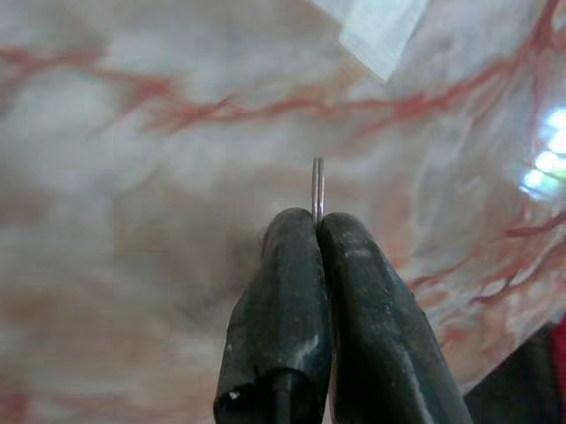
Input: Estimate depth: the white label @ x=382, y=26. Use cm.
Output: 13.7 centimetres
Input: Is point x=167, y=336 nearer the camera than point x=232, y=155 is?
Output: No
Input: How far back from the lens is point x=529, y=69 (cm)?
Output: 17.5 centimetres
